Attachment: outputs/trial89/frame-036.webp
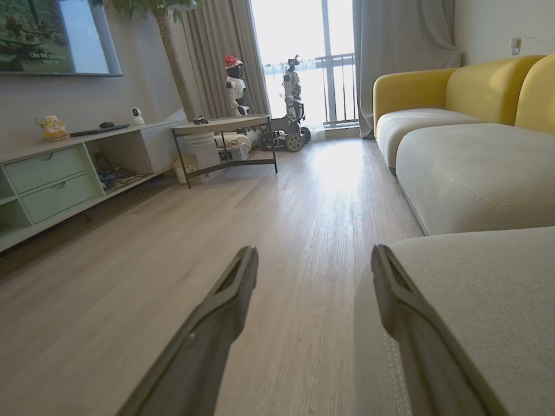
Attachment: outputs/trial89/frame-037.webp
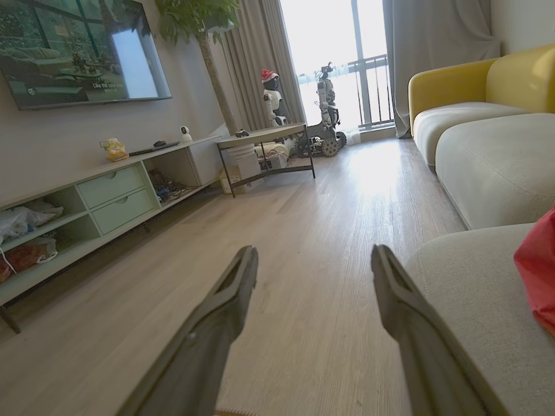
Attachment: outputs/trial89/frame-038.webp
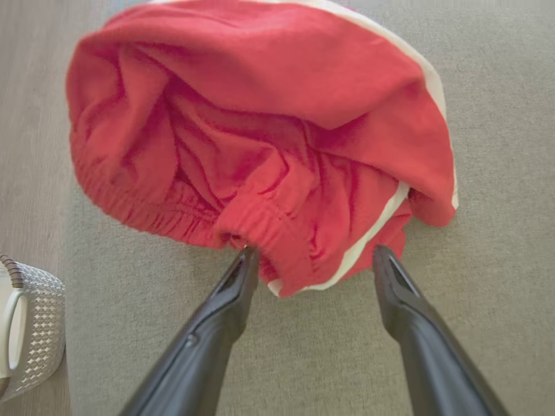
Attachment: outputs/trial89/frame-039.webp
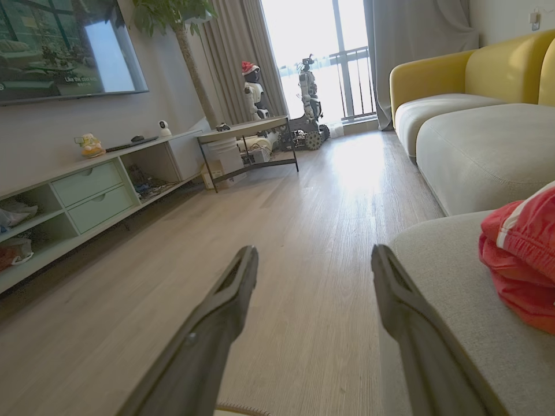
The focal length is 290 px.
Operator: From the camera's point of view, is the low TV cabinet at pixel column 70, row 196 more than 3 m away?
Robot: no
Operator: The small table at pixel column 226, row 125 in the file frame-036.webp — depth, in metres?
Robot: 2.21 m
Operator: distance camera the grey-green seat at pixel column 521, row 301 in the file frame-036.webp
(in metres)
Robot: 0.28 m
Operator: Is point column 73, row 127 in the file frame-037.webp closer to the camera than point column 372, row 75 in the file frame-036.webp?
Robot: yes
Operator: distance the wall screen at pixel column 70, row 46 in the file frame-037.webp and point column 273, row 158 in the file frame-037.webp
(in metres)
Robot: 1.74 m
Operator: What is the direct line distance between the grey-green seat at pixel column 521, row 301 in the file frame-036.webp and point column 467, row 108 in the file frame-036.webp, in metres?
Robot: 2.15 m
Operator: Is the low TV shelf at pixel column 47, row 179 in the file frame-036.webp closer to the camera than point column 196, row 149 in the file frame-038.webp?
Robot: no
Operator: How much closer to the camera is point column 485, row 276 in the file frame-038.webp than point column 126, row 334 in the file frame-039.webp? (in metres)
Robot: 0.79 m
